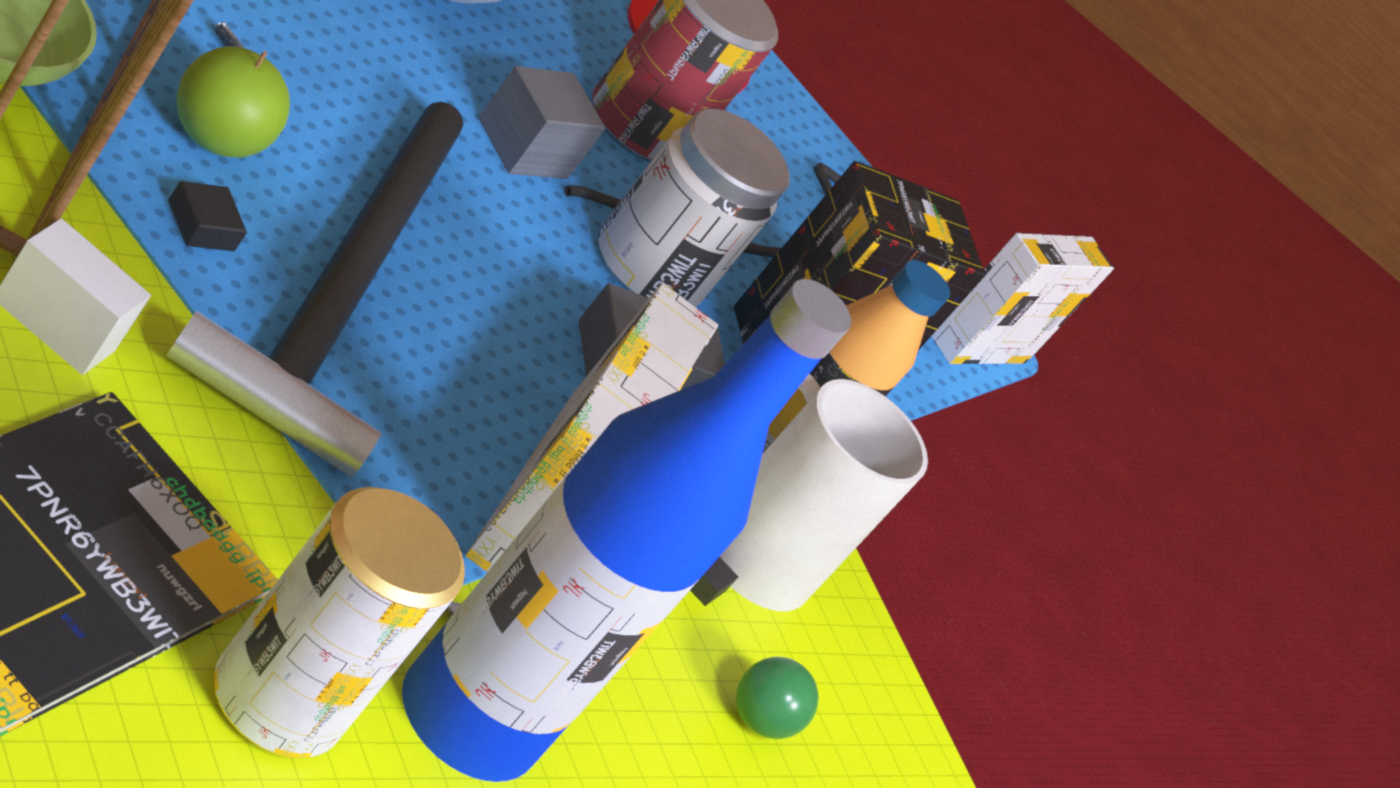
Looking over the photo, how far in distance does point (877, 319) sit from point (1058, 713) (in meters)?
1.37

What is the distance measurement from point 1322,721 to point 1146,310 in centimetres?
63.7

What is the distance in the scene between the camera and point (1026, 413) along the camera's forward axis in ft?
10.51

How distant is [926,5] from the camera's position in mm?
3764

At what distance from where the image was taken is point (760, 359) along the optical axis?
1204mm

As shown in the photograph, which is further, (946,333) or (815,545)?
(946,333)

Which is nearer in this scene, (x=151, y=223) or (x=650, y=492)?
(x=650, y=492)

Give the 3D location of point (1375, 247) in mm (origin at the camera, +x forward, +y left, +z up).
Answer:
(4017, -959, 208)

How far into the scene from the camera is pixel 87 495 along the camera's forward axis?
1.30 m

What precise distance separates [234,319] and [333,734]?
276 millimetres

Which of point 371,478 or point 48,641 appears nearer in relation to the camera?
point 48,641

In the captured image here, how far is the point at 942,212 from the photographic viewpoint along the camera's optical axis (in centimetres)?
167.2

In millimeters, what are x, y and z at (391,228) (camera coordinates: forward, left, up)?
(1544, 168, 90)

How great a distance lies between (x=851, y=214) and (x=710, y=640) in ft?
0.94

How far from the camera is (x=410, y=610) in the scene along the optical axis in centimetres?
121.3

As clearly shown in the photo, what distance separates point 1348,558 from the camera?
11.156 feet

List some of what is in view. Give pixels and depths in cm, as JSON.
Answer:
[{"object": "ball", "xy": [777, 697], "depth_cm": 144.7}, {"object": "block", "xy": [207, 216], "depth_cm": 147.3}]

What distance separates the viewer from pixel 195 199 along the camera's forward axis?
1.48 meters
